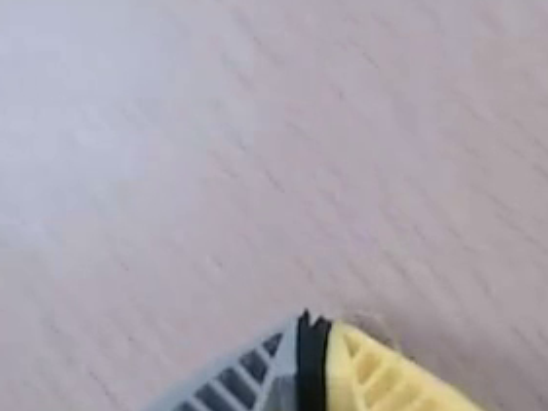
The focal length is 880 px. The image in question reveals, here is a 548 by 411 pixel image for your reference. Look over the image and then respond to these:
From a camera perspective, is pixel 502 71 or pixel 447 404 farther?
pixel 502 71

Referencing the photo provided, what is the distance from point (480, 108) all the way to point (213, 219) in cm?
4.2

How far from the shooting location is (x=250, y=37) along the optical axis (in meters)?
0.130

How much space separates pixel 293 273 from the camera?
13.1 centimetres

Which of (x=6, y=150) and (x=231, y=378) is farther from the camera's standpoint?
(x=6, y=150)

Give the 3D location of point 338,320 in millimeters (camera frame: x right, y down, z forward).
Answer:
(9, 17, 127)

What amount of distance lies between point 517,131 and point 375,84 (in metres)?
0.022

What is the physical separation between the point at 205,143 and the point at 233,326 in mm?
28

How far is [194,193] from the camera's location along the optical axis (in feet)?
0.437

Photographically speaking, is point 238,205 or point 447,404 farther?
point 238,205

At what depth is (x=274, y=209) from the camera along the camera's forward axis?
131 mm

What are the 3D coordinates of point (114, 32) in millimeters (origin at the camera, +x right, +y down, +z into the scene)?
(-23, -26, 134)

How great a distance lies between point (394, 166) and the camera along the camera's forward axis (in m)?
0.128

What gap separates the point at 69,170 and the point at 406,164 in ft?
0.165

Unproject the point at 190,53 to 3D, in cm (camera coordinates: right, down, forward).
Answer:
(-1.2, -2.2, 13.2)

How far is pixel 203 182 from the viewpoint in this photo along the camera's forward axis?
133 mm

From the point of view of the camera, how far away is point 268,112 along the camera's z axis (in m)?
0.131

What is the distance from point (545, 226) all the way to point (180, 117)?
56 millimetres

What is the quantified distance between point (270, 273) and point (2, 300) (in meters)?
0.041

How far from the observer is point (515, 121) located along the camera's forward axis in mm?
125

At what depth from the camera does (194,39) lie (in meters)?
0.132
